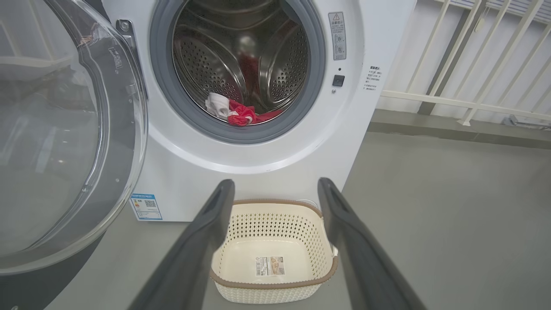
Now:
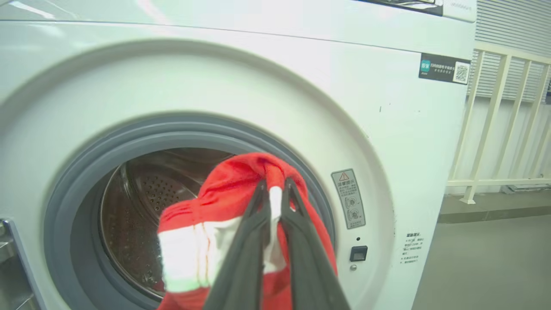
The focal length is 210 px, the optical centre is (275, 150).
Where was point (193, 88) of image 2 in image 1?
out of view
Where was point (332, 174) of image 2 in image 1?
[329, 13]
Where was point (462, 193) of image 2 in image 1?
[462, 117]
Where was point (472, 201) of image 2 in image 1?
[468, 123]
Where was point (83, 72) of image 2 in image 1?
out of view
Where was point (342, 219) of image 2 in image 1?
[331, 51]
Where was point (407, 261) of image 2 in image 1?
[368, 88]
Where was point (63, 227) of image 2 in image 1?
[169, 28]
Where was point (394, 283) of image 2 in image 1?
[357, 102]
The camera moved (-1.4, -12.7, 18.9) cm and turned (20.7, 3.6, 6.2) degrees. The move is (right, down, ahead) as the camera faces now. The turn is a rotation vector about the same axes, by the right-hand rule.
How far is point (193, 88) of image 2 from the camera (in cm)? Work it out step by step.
Same point in image 1: out of view, so can't triangulate
Estimated depth: about 17.9 cm
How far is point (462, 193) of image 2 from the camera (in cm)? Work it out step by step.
Same point in image 1: (462, 117)
Lens distortion: too large to triangulate
Estimated depth: about 135.3 cm
